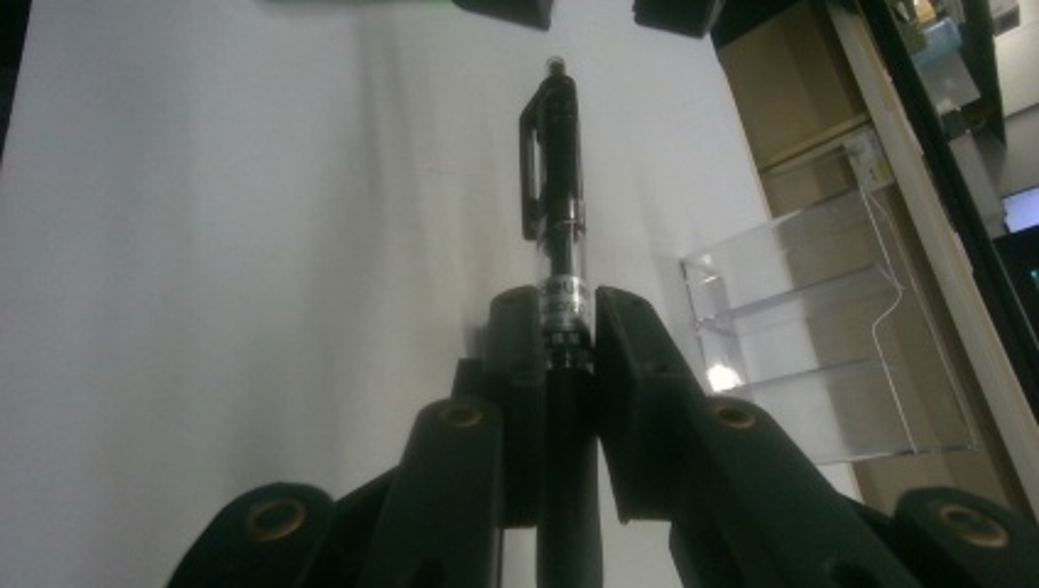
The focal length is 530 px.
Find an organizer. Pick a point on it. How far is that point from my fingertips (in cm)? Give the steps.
Where the fingertips would meet: at (560, 325), depth ≈ 11.2 cm
Organizer: at (819, 344), depth ≈ 25.7 cm
Forward = object depth - fingertip depth = 25.7 - 11.2 = 14.5 cm
Right of the fingertips ≈ 13.7 cm
Down from the fingertips ≈ 1.8 cm
Total distance = √(forward² + right² + down²) = √(14.5² + 13.7² + 1.8²) = 20.0 cm
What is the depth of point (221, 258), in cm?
13.2
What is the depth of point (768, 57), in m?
1.733
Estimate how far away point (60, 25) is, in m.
0.122
